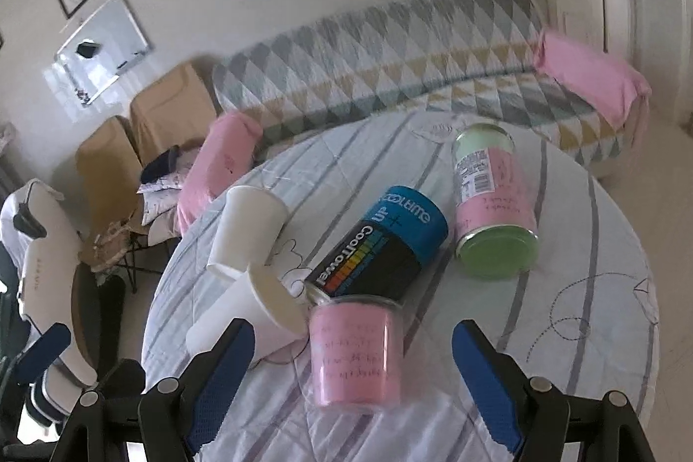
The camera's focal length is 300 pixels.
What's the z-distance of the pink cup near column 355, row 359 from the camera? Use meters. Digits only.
0.168
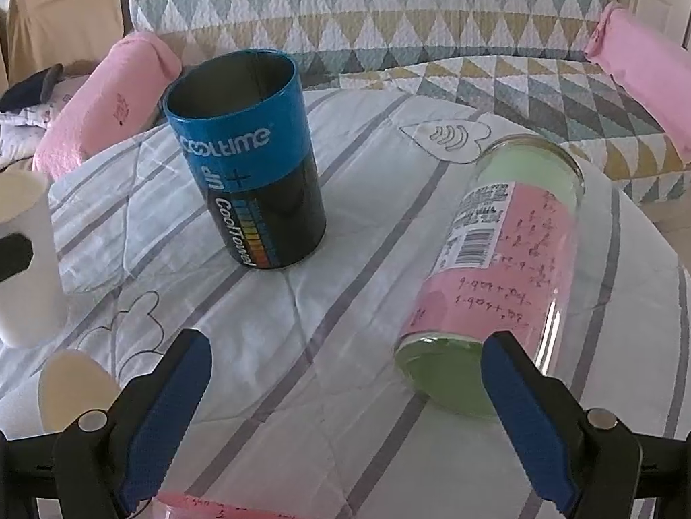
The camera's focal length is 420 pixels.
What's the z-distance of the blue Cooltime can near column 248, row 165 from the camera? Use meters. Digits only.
0.179
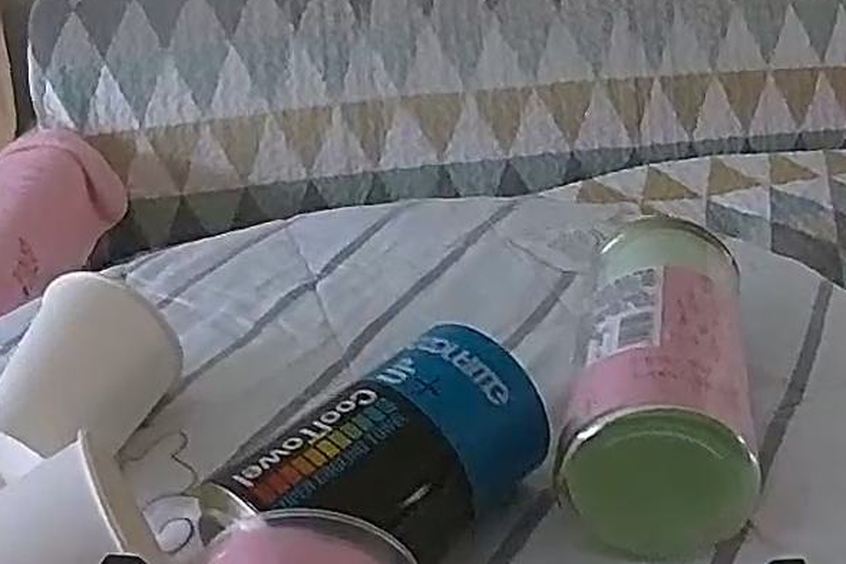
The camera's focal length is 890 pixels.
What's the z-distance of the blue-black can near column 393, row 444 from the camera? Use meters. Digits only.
0.269
